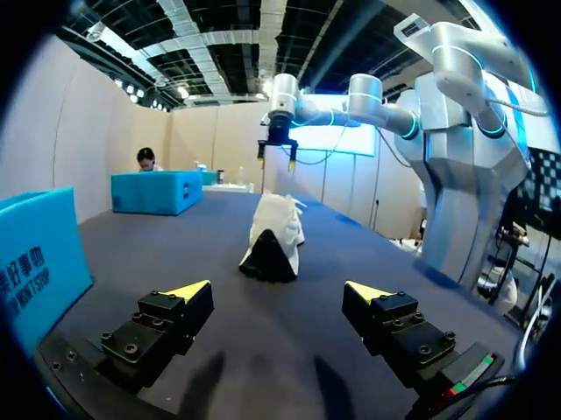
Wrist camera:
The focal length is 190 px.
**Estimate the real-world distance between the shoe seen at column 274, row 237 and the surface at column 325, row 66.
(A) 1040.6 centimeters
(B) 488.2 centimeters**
B

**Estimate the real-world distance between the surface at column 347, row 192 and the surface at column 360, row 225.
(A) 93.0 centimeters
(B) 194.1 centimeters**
B

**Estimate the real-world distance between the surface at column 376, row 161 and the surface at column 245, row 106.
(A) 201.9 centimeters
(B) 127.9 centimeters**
A

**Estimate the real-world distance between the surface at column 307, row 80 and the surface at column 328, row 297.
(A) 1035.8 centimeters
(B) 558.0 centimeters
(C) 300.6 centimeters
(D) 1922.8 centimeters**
B

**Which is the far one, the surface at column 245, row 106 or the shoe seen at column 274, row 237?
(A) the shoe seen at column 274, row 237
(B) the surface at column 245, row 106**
B

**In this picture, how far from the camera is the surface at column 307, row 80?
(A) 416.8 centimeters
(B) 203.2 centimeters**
A

